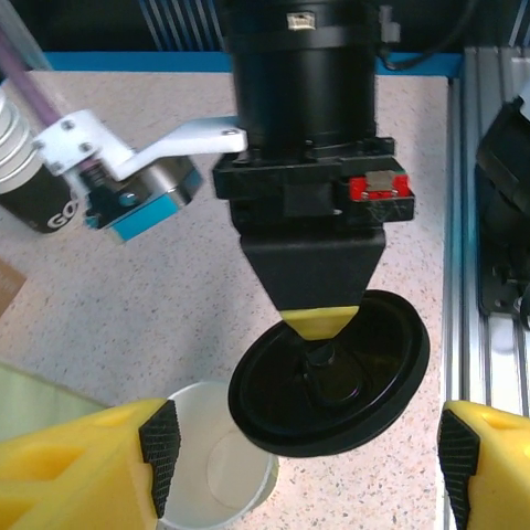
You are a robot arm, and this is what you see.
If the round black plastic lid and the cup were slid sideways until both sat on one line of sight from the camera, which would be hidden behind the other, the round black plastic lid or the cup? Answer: the cup
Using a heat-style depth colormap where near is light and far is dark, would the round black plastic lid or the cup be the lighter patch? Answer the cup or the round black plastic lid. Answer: the round black plastic lid
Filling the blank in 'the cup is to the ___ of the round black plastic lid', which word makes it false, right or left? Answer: right
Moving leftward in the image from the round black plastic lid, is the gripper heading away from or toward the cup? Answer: toward
